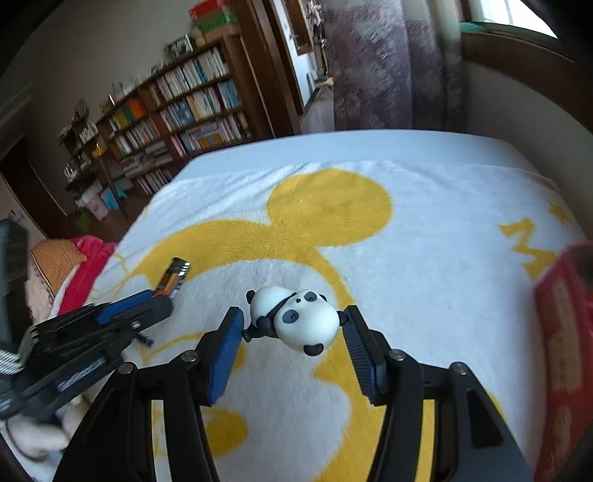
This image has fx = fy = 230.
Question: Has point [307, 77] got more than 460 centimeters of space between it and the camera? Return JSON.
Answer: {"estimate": false}

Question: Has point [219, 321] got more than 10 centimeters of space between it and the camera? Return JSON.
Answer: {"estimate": true}

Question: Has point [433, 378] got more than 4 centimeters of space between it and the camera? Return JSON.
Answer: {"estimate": true}

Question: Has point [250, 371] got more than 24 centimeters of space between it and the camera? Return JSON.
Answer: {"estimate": false}

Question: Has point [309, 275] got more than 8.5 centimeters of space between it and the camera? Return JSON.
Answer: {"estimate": true}

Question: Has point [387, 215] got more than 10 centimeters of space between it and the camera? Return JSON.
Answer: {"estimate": true}

